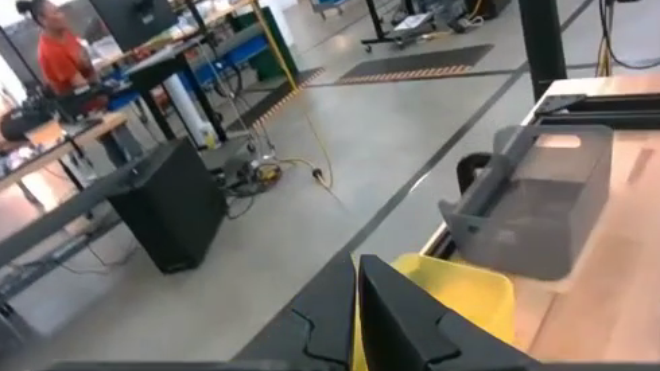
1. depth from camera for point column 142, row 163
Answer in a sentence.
Point column 142, row 163 has a depth from the camera of 2.39 meters.
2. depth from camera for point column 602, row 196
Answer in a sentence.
Point column 602, row 196 has a depth from the camera of 0.51 meters.
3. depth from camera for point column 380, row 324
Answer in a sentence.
Point column 380, row 324 has a depth from the camera of 0.08 meters.
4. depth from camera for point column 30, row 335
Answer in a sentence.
Point column 30, row 335 has a depth from the camera of 2.41 meters.
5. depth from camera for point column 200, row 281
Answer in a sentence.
Point column 200, row 281 has a depth from the camera of 2.26 meters.
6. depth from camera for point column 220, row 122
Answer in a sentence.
Point column 220, row 122 has a depth from the camera of 3.53 meters.
